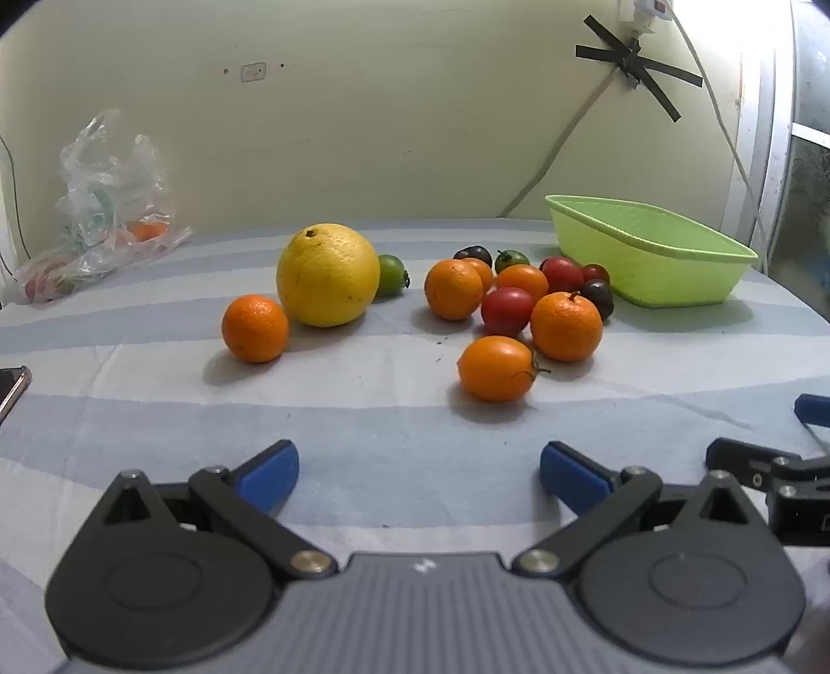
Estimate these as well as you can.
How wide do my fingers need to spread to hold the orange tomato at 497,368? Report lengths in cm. ~3.6 centimetres
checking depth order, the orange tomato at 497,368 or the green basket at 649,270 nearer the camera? the orange tomato
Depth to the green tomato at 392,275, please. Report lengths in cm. ~26.3 centimetres
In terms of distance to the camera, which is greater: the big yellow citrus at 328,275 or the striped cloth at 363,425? the big yellow citrus
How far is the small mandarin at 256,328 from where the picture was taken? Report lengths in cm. ~19.3 centimetres
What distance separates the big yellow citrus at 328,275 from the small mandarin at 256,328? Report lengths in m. ~0.051 metres
